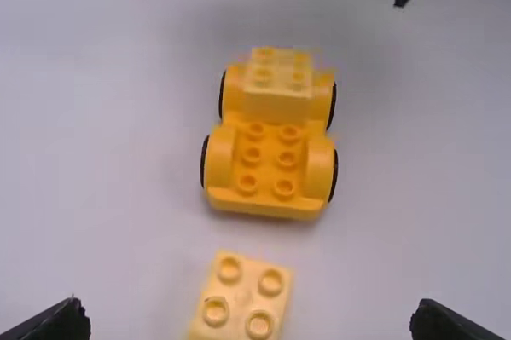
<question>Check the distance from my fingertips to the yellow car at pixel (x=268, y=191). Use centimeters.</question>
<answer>approx 6.3 cm</answer>
